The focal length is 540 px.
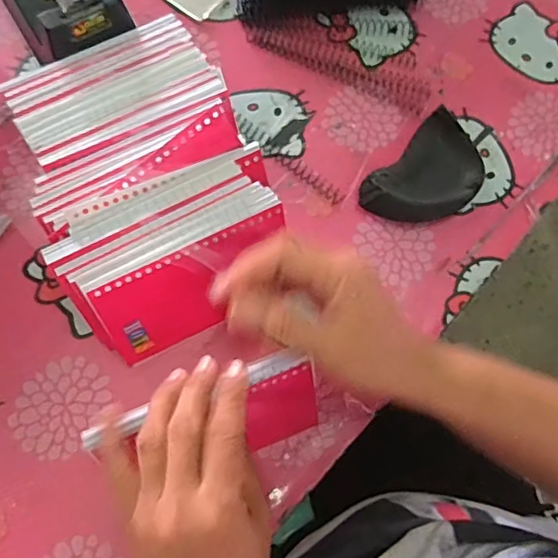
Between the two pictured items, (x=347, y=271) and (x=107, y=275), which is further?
(x=107, y=275)

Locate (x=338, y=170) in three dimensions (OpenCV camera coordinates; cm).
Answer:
(4.7, -8.7, 42.7)

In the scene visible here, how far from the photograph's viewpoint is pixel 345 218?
0.420 meters

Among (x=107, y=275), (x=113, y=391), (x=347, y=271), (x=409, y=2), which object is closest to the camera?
(x=347, y=271)

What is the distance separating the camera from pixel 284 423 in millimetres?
358

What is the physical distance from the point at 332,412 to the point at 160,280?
150 mm

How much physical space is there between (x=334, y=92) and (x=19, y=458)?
36.3cm

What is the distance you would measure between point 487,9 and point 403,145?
166mm

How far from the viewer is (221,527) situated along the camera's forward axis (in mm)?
248

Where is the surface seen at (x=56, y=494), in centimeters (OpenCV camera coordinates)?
(-14.5, 14.0, 34.9)

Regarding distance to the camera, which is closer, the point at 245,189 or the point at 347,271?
the point at 347,271

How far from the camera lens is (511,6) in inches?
19.20

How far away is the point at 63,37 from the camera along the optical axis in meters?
0.355

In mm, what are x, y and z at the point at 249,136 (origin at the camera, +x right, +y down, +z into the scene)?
(-24, -114, 429)

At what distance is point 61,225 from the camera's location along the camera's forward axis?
1.069 feet

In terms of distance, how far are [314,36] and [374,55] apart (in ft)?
0.175

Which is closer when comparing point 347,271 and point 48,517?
point 347,271

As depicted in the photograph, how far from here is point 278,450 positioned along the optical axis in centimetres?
36.7

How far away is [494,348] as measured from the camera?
1240mm

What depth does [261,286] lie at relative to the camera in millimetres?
276

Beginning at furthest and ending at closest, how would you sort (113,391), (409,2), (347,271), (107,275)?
(409,2), (113,391), (107,275), (347,271)

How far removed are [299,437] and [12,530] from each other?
0.631ft
